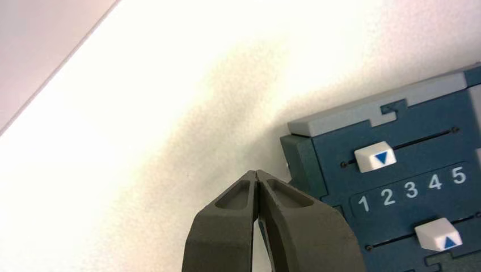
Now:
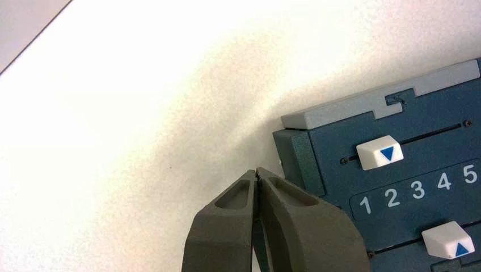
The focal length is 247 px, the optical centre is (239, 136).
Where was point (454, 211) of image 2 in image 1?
[444, 209]
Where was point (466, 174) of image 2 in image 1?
[455, 175]
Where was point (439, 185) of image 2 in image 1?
[431, 185]
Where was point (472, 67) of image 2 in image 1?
[459, 80]
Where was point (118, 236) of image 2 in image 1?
[139, 233]
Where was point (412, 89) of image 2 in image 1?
[404, 100]
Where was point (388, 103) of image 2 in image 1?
[383, 113]
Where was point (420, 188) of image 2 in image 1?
[413, 188]
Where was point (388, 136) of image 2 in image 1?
[383, 142]
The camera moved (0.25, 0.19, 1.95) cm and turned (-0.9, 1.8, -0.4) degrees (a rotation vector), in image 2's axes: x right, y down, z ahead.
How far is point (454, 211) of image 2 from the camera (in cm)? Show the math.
Match in image 1: (444, 209)
Lens distortion: small
Corrected for the turn = (444, 209) rotated by (0.9, -1.8, 0.4) degrees = (430, 204)
Shift in x = 430 − 454 = -24 px
Pixels from centre = 430 − 239 = 191 px
Depth = (focal length × move right − pixels from centre × move ahead) / shift = (247 × 0.25 − 191 × 1.95) / (-24) = (61.75 − 372.45) / (-24) = -310.7 / (-24) = 12.9 cm
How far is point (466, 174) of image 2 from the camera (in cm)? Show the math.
Match in image 1: (455, 175)
Lens distortion: small
Corrected for the turn = (455, 175) rotated by (0.9, -1.8, 0.4) degrees = (441, 172)
Shift in x = 441 − 466 = -25 px
Pixels from centre = 441 − 239 = 202 px
Depth = (focal length × move right − pixels from centre × move ahead) / shift = (247 × 0.25 − 202 × 1.95) / (-25) = (61.75 − 393.9) / (-25) = -332.15 / (-25) = 13.3 cm
